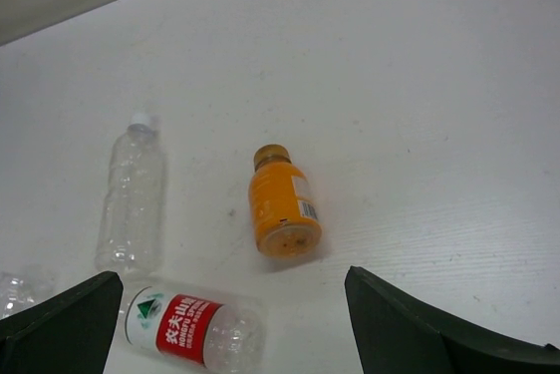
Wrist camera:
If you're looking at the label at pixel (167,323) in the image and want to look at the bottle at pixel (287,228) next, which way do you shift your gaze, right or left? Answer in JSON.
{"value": "right"}

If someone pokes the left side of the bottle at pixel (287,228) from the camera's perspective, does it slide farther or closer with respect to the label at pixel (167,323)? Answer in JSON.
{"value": "farther"}

